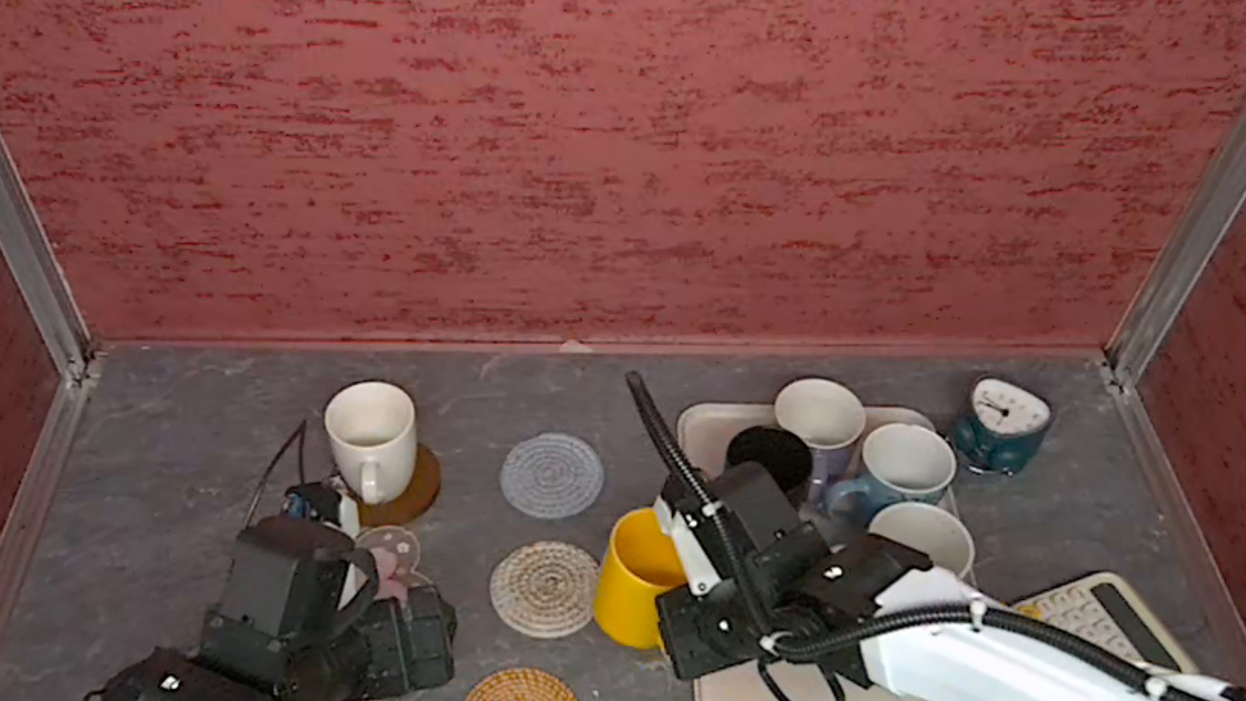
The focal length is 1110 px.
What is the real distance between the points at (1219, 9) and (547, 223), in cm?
62.9
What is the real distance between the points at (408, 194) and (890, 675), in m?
0.70
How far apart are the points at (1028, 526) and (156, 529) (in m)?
0.86
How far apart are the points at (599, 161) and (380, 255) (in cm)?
26.0
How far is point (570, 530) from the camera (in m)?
1.10
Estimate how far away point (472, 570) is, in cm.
105.5
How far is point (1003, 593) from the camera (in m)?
1.03
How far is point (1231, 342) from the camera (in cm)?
109.8
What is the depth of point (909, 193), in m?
1.10
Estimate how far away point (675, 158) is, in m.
1.07
